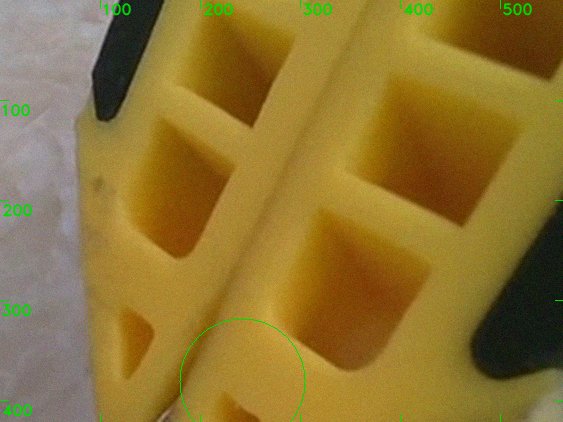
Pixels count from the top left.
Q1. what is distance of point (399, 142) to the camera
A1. 6.5 cm

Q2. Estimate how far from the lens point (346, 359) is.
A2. 6.6 cm

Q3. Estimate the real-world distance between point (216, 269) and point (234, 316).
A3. 0.5 cm

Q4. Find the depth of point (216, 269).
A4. 6.9 cm

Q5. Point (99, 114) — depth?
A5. 8.0 cm

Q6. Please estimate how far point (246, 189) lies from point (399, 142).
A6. 1.3 cm

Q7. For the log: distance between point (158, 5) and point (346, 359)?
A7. 3.7 cm

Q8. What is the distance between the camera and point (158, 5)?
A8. 7.7 cm

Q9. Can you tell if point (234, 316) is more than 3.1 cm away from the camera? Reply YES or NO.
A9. YES

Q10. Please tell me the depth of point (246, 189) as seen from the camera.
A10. 6.9 cm

